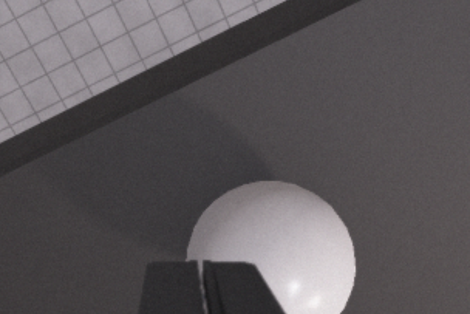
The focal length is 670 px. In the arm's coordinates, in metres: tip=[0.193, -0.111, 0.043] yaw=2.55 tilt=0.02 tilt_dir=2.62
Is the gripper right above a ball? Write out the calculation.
Ball: pixel (282, 248)
Going straight down, the gripper lands at: (170, 124)
Error right in the picture ≈ 0.024 m
Error up in the picture ≈ -0.018 m
Picture right, in the arm's axes = (cos(yaw), sin(yaw)) = (cos(2.55), sin(2.55)) = (-0.830, 0.558)
Picture up, in the arm's axes = (-sin(yaw), cos(yaw)) = (-0.558, -0.830)
Move = error right × picture right + error up × picture up = 0.024 × (-0.830, 0.558) + (-0.018) × (-0.558, -0.830) = (-0.010, 0.028) m
Goal = tip + move = (0.193, -0.111) + (-0.010, 0.028) = (0.183, -0.083) m
Length of the move = √((-0.010)² + 0.028²) = 0.030 m
Lined up (within 0.02 m)? 0.030 ≥ 0.02, so no
